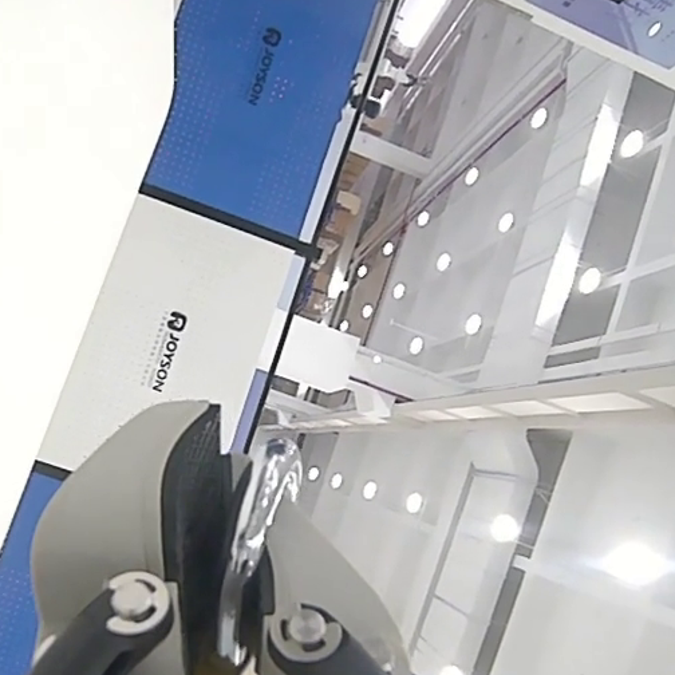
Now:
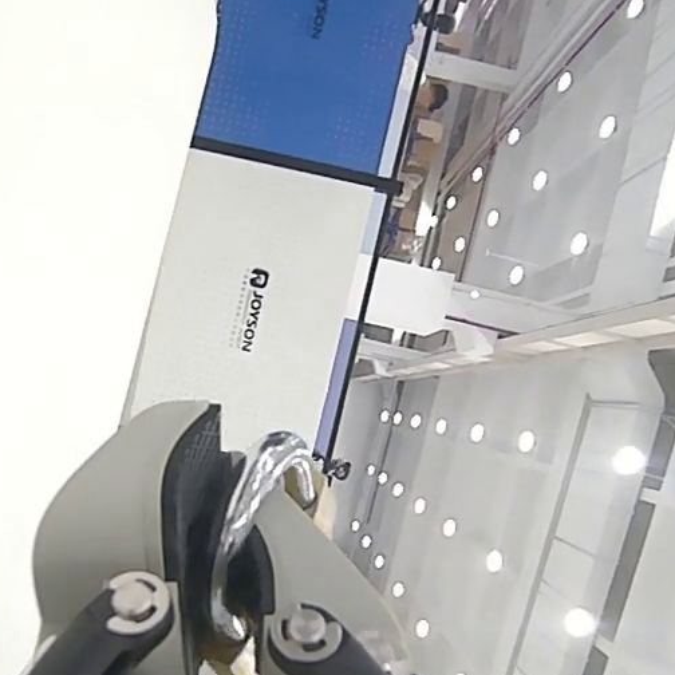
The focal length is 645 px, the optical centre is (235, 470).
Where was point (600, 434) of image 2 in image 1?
[480, 501]
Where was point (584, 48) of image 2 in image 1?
[492, 148]
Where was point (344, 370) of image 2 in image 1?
[252, 417]
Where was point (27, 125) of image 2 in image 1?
[2, 180]
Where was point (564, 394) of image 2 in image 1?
[451, 461]
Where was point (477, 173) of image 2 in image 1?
[388, 247]
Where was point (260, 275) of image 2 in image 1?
[178, 318]
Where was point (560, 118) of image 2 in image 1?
[465, 208]
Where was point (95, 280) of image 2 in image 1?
[37, 322]
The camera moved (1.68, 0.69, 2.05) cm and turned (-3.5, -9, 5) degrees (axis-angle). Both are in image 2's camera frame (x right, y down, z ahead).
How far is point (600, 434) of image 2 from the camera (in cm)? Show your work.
Match in image 1: (480, 501)
Lens distortion: small
Without the rotation = (480, 501) rotated by (3.5, 9, -5) degrees = (604, 435)
Shift in x = 604 - 600 = 4 px, too small to triangulate
Depth ≈ 571.2 cm
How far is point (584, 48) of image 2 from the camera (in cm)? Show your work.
Match in image 1: (492, 148)
Lens distortion: too large to triangulate
Depth ≈ 577.6 cm
